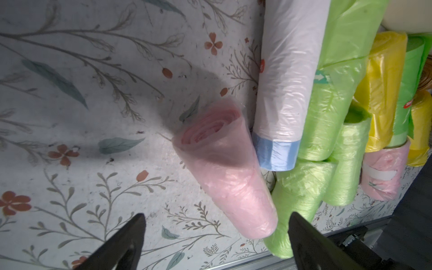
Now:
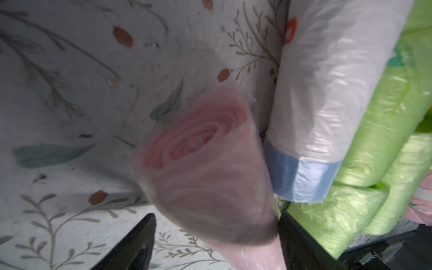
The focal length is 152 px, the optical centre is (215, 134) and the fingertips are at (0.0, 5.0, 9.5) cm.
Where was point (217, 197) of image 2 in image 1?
[225, 162]
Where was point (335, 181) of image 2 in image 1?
[300, 158]
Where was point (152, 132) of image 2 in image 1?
[180, 129]
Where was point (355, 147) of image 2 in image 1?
[309, 133]
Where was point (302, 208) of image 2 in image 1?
[283, 184]
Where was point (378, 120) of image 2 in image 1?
[320, 115]
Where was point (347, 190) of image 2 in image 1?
[309, 164]
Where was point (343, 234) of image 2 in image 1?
[311, 198]
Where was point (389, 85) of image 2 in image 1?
[322, 94]
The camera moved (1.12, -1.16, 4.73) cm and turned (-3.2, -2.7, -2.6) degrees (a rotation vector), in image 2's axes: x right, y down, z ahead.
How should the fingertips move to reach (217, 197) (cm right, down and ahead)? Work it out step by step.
Same point in image 1: (225, 162)
Lens distortion: small
Without the rotation = (225, 162) rotated by (3.2, 2.7, 2.6) degrees = (231, 154)
Shift in y = 154 − 197 = -43 px
Pixels from centre = 154 − 134 = 20 px
Depth = (focal length × move down − pixels from centre × move ahead) ÷ shift = (152 × (-1.16) − 20 × 4.73) ÷ (-43) = (-176.32 − 94.6) ÷ (-43) = -270.92 ÷ (-43) = 6.3 cm
Right of the camera = (x − centre x) × depth ÷ focal length = (217 − 215) × 6.3 ÷ 152 = 0.1 cm
Down from the camera = (y − centre y) × depth ÷ focal length = (197 − 134) × 6.3 ÷ 152 = 2.6 cm
From the fingertips = (right, down, depth) − fingertips = (0.1, 2.6, 6.3) − (0.0, 5.0, 9.5) = (0.1, -2.4, -3.2) cm
Is that point where the fingertips would close? no
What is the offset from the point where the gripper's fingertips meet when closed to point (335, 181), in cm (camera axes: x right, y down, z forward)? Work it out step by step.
Same point in image 1: (300, 158)
Lens distortion: small
Without the rotation = (300, 158) rotated by (3.2, 2.7, 2.6) degrees = (308, 154)
Shift in x = 308 − 335 = -27 px
Pixels from centre = 308 − 215 = 93 px
Depth = (focal length × move right − pixels from centre × move ahead) ÷ shift = (152 × 1.12 − 93 × 4.73) ÷ (-27) = (170.24 − 439.89) ÷ (-27) = -269.65 ÷ (-27) = 10.0 cm
Right of the camera ≈ 7.9 cm
Down from the camera ≈ 2.9 cm
From the fingertips = (right, down, depth) − fingertips = (7.9, 2.9, 10.0) − (0.0, 5.0, 9.5) = (7.9, -2.1, 0.5) cm
Is that point where the fingertips would close? no
